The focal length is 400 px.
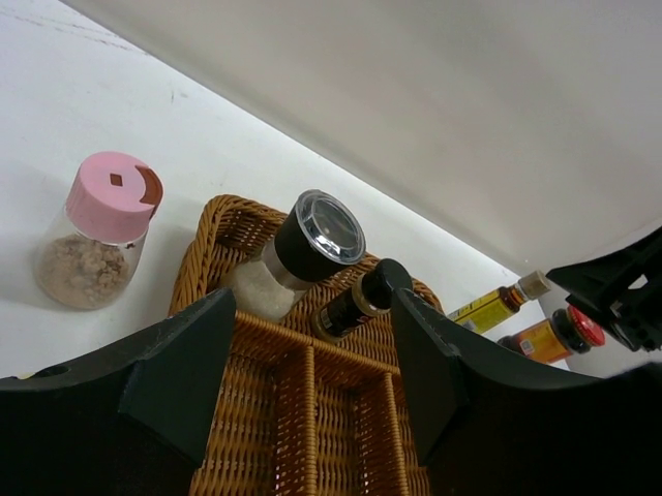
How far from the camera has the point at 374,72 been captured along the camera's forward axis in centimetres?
56.1

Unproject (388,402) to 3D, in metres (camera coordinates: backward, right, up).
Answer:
(-0.338, 0.055, -0.125)

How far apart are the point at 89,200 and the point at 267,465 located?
21.7 cm

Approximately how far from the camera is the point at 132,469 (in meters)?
0.08

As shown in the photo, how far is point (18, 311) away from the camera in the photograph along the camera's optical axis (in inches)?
10.24

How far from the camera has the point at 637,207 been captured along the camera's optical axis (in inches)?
30.09

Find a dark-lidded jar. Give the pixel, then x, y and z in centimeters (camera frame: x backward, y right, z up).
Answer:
[311, 243], at (-26.3, -0.8, 0.7)

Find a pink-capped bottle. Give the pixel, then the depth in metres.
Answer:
(104, 228), 0.234 metres

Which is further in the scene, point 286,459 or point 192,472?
point 286,459

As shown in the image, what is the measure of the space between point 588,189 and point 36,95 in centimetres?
83.0

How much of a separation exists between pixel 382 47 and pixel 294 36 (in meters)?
0.12

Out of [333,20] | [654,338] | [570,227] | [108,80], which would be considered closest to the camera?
[654,338]

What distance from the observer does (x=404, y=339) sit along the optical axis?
124 millimetres

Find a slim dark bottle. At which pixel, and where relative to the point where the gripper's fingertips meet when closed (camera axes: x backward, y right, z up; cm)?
(357, 300), offset (-20.5, 3.4, -2.4)

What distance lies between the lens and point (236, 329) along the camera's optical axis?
0.971ft

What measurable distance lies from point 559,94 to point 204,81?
0.51m

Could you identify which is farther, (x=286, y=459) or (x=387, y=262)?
(x=387, y=262)

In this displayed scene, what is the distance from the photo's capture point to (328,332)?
1.268ft

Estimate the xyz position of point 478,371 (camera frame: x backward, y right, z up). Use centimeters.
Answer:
(-7.0, 2.7, -2.1)

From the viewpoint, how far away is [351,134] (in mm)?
635
